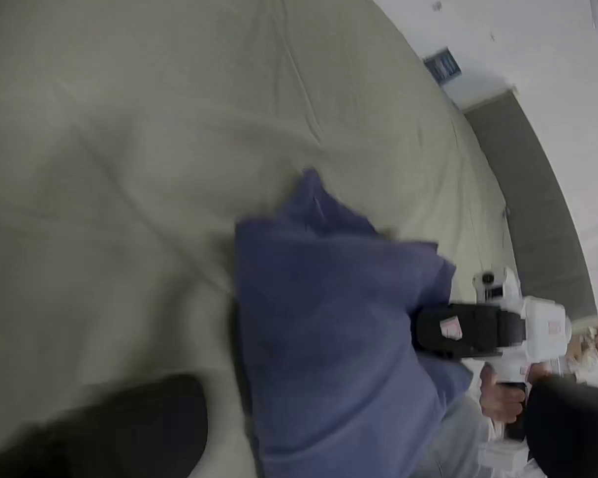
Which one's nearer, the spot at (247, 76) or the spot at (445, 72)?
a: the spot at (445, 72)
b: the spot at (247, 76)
b

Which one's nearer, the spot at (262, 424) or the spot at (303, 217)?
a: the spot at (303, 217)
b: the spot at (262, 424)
b

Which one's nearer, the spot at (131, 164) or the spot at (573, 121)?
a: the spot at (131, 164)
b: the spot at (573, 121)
a

